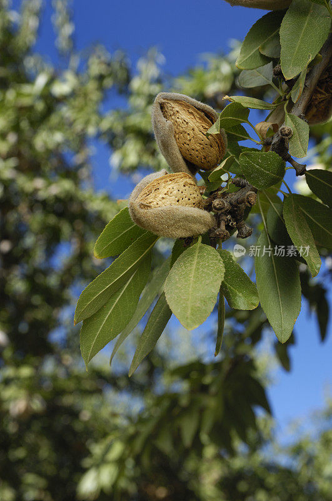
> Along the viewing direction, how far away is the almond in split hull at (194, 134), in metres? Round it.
The depth is 0.30 m.
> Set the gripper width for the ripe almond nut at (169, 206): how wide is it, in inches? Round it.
Approximately 1 in.
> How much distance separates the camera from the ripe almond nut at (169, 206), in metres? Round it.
Estimated at 0.27 m.
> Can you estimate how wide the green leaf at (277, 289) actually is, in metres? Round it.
About 0.02 m across.
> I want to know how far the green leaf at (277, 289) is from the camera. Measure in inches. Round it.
About 12 in from the camera.
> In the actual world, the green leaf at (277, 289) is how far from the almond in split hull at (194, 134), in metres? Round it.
Estimated: 0.08 m.
